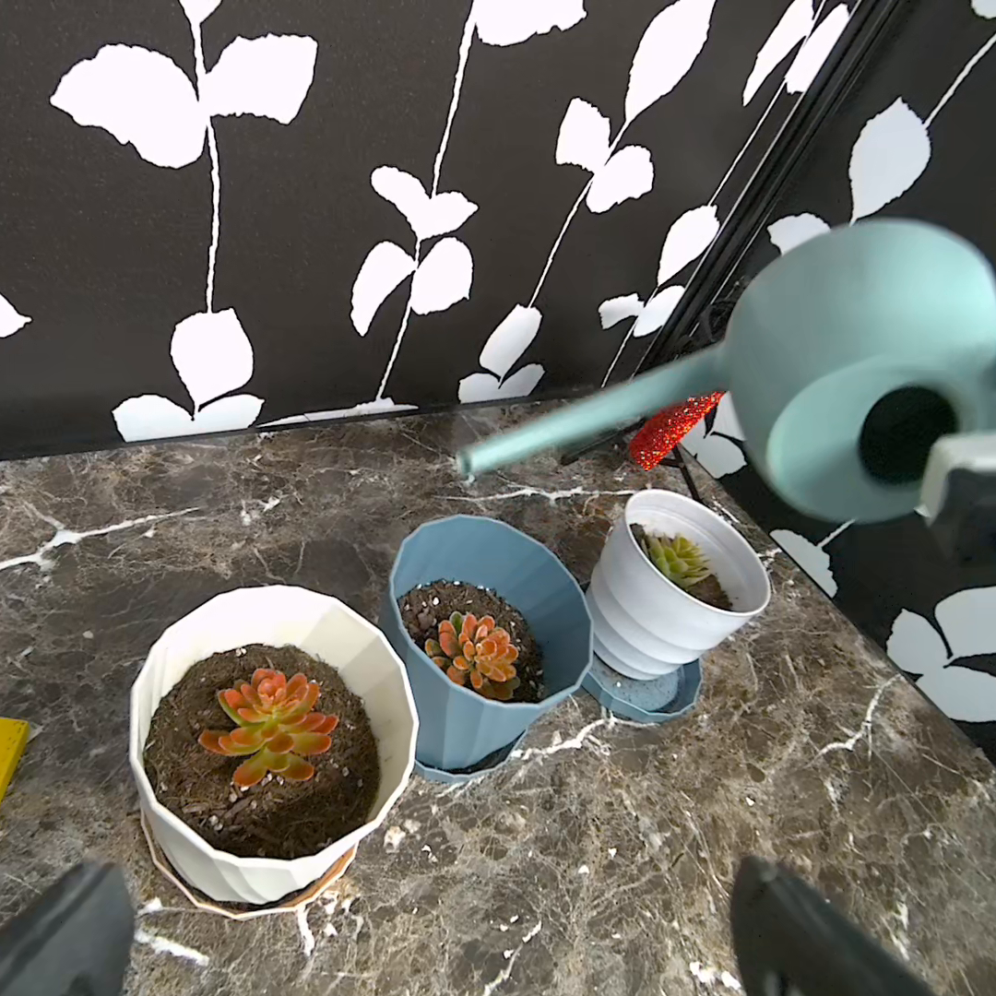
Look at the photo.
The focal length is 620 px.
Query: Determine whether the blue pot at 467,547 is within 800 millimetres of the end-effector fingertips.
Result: yes
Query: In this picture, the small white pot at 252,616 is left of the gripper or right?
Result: left
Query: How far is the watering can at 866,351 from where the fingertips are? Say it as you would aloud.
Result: three hundred fourteen millimetres
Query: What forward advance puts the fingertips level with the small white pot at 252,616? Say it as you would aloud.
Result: two hundred thirty millimetres
